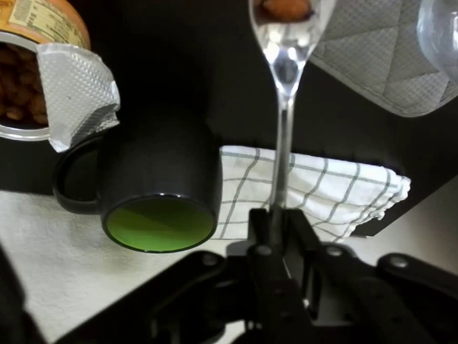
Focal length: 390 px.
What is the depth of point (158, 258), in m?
0.447
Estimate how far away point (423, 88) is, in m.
0.332
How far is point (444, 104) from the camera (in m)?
0.363
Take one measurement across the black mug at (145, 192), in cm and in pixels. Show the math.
Actual span ≈ 11.5 cm
Endpoints: (101, 223), (218, 144)
Span in pixels = √((218 - 101)² + (223 - 144)²) = 141 px
